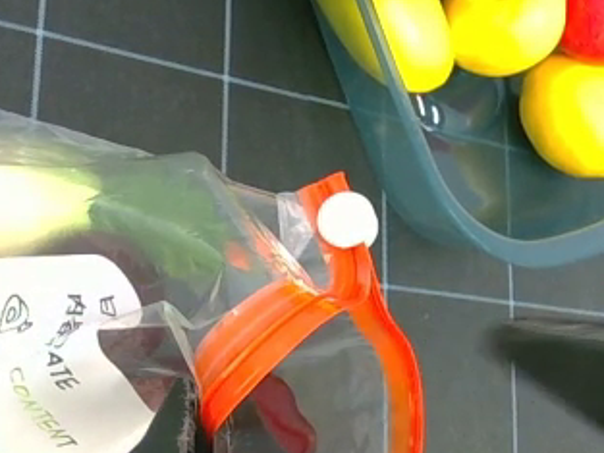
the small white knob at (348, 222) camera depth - 19.9 centimetres.
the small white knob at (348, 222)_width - 1.6 centimetres.
